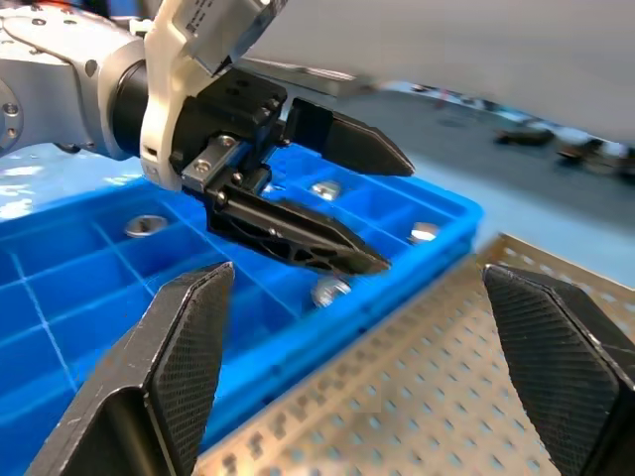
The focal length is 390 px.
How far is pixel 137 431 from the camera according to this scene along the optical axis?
61mm

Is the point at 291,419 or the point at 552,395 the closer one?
the point at 552,395

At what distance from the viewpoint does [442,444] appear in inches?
8.27

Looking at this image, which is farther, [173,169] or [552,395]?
[173,169]

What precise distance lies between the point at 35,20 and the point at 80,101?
0.123ft

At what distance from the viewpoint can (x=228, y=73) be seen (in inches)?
7.44

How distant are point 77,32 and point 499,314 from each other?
0.657 feet

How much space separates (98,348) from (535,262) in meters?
0.323

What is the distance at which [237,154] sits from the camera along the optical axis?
17.0 cm

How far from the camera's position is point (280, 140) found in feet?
0.712

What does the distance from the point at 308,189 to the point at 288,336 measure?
8.39 inches

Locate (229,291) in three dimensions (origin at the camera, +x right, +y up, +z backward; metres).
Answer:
(-0.022, -0.014, -0.103)

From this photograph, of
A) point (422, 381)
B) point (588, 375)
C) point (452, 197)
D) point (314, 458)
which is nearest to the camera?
point (588, 375)

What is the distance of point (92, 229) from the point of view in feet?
0.993

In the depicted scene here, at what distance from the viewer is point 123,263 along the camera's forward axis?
10.53 inches

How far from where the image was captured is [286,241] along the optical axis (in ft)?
0.517

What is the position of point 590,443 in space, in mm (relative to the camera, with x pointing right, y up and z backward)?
(46, -34, -64)

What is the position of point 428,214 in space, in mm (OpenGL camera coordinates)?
(100, 21, -338)

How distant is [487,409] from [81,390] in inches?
9.13

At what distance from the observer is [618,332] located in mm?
68

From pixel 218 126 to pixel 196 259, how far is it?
0.515 feet

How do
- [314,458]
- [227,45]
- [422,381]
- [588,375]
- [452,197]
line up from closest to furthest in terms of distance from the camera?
[588,375], [227,45], [314,458], [422,381], [452,197]
